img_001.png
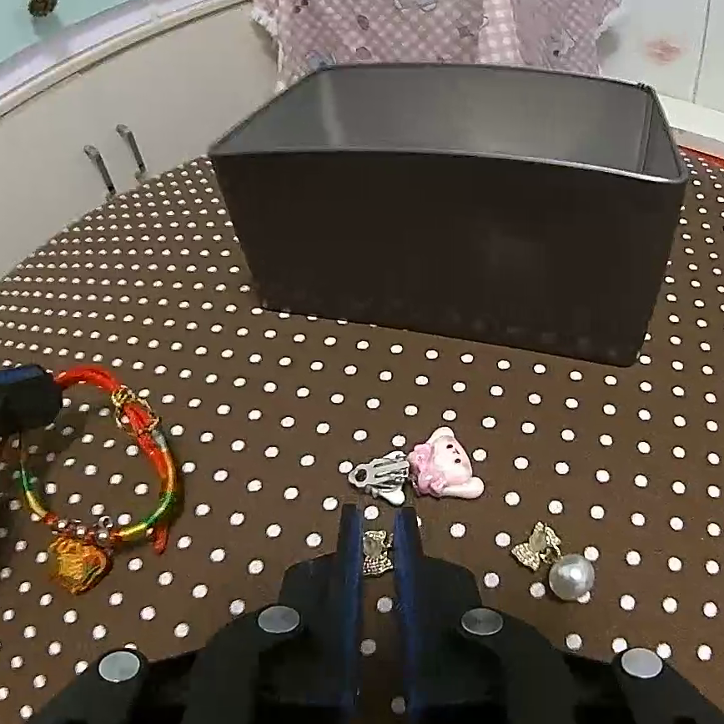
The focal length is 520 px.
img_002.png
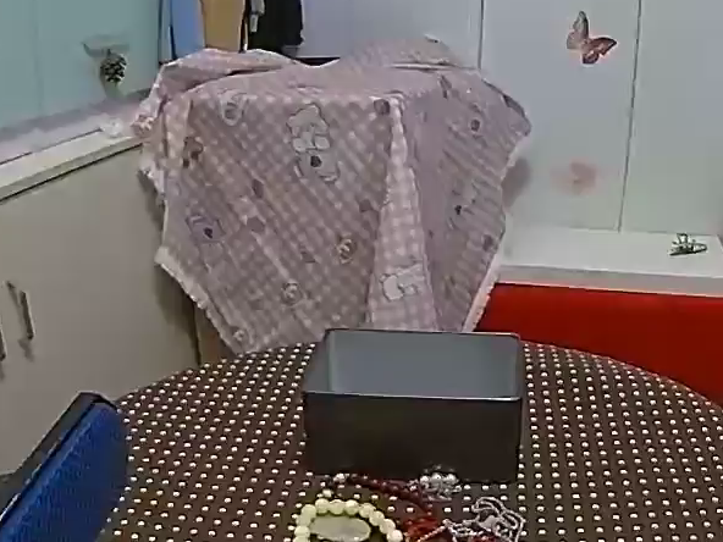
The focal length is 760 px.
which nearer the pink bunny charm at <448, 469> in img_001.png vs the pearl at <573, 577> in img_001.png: The pearl.
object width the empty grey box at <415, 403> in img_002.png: 140 millimetres.
